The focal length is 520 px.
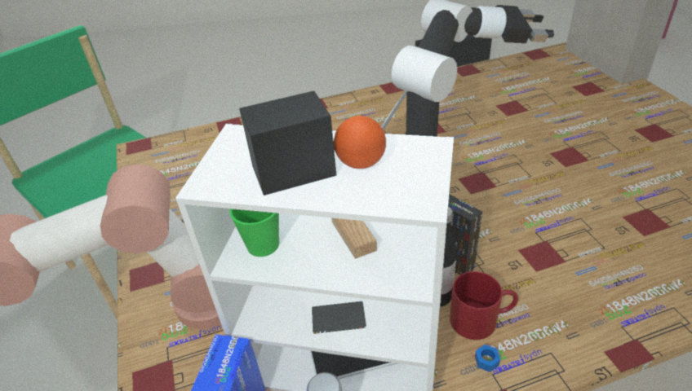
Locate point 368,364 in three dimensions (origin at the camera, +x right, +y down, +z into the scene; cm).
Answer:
(4.0, 30.2, 93.4)

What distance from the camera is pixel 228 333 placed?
83.2 cm

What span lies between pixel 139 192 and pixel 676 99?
1525 millimetres

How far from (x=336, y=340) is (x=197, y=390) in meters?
0.216

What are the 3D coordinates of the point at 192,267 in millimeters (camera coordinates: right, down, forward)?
(-282, 133, 966)

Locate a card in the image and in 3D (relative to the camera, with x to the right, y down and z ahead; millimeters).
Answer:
(338, 317), at (-13, 198, 849)

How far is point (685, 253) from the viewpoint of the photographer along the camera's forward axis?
1105mm

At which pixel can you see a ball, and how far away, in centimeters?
[360, 142], 62.5 centimeters

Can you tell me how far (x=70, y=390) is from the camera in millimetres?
1659

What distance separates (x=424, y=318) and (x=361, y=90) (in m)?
1.049

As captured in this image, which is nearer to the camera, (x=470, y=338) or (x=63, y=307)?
(x=470, y=338)

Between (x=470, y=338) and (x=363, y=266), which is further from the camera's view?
(x=470, y=338)

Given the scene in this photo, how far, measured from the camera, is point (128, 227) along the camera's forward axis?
0.850 metres

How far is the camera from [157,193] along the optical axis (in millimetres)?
881

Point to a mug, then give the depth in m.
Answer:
[477, 296], 1.025 m

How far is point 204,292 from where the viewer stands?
3.225 feet

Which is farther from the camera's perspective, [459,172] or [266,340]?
[459,172]

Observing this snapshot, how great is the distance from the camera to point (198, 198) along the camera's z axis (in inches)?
25.49

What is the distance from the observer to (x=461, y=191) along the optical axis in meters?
1.304

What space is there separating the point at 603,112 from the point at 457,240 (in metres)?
0.797

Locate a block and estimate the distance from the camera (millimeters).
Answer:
(356,236), 749 millimeters
